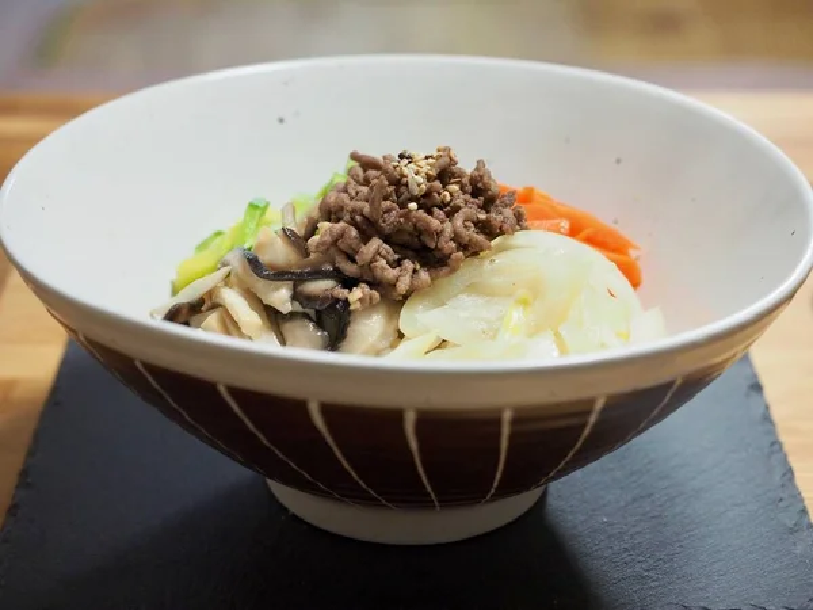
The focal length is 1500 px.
[request] How much distance separates the camera from the minced beef topping at (411, 222) in inches? Answer in JSON.
[reply] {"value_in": 14.0}
[request] Point (69, 155) is how far from the camera in inches? Answer in JSON.
[reply] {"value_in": 15.2}
[request] how far is the julienned carrot at (579, 228) from the sliced shiitake mushroom at (289, 273) in real life
Measure in inches. Answer in JSON.
[reply] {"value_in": 3.7}
[request] Could you estimate how far the shredded cabbage at (527, 304) is from the camera in inches? Answer in JSON.
[reply] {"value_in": 14.4}
[request] Is the julienned carrot at (579, 228) further away from the camera than the bowl foot ring at (405, 517)? Answer in JSON.
[reply] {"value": true}
[request] What's the distance to the sliced shiitake mushroom at (289, 273) from the camera position in inches? Answer in JSON.
[reply] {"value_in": 14.3}
[request] Please report the distance between the lens and point (766, 155). Measure in inches. Answer in JSON.
[reply] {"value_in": 15.2}
[request] Distance of point (315, 96) from the lens in inches? Answer in JSON.
[reply] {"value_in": 17.5}
